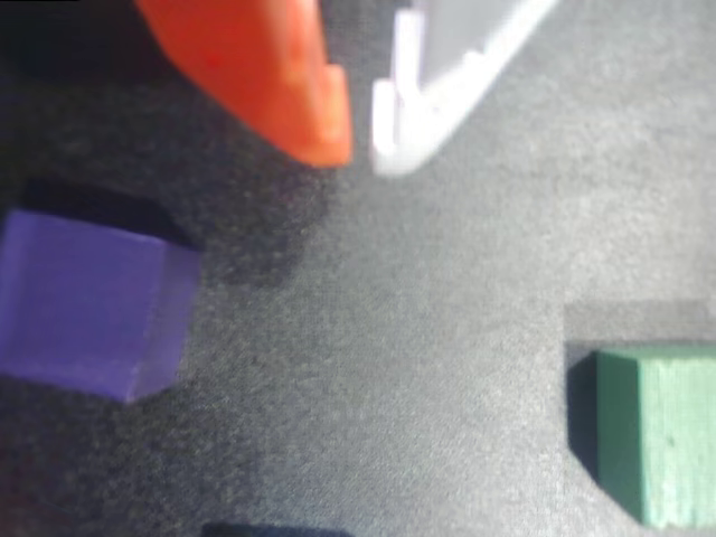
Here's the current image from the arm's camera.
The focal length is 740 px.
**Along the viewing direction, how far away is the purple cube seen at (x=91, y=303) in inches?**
4.9 inches

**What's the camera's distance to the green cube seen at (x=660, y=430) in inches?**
5.3 inches

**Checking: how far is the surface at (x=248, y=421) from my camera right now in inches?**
5.9 inches

